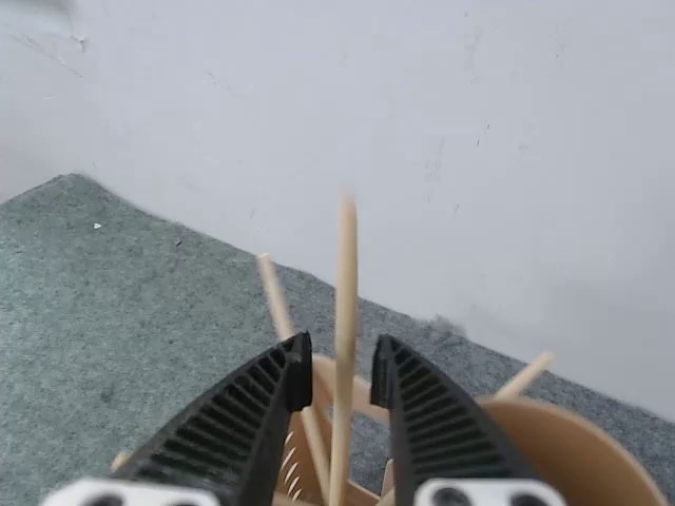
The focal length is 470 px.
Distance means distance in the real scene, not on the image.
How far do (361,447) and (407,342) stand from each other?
0.10 metres

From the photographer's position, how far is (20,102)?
1.761 feet

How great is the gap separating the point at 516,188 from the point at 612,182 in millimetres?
56

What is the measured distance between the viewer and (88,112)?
0.49 m

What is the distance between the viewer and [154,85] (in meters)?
0.42

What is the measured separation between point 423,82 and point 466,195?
87 mm

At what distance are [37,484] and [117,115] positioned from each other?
33.0 cm

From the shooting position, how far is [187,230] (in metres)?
0.50

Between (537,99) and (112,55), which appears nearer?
(537,99)

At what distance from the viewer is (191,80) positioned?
0.40 metres

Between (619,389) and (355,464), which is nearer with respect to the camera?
(355,464)

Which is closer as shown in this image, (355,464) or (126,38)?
(355,464)

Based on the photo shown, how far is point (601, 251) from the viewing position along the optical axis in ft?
1.05

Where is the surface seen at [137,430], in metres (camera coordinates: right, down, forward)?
(-0.153, 0.129, 0.347)

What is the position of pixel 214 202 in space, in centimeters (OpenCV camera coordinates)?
(-13.7, -5.2, 49.1)

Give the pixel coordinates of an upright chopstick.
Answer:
(345, 275)

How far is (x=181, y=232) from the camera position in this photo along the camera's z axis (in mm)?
503

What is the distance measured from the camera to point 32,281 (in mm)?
450
